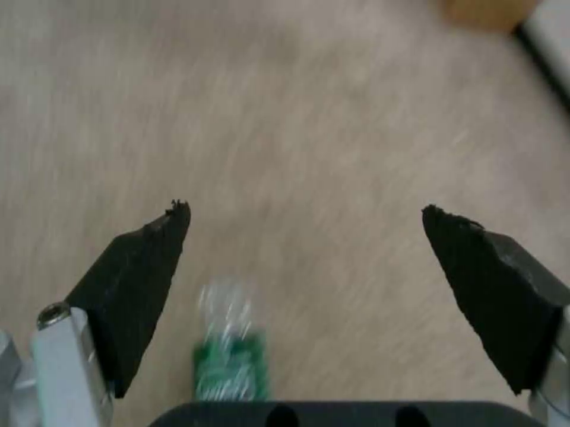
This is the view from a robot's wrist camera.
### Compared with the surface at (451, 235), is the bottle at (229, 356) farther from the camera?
yes

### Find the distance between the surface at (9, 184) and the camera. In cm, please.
Approximately 25.9 cm.

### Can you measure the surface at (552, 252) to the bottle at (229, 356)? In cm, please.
Best guess: 63.5 cm.

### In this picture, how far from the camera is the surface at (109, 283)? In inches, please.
I'd estimate 3.0 in.

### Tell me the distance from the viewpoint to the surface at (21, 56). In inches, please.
Around 12.1 in.

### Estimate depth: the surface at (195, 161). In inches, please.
Around 13.3 in.

